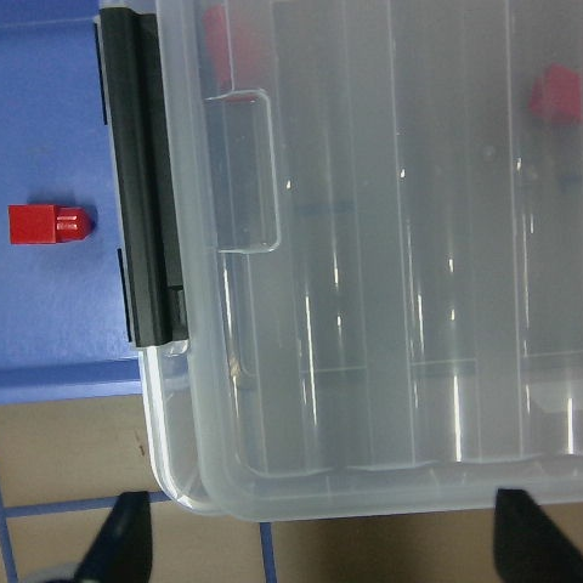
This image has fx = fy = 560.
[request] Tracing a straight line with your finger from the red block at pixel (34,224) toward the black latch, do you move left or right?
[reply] right
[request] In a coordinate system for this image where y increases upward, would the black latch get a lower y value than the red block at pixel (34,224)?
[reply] no
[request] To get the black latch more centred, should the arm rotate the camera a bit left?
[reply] yes
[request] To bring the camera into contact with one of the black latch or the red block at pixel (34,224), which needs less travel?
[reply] the black latch
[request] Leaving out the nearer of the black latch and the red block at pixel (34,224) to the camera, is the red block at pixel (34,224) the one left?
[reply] yes
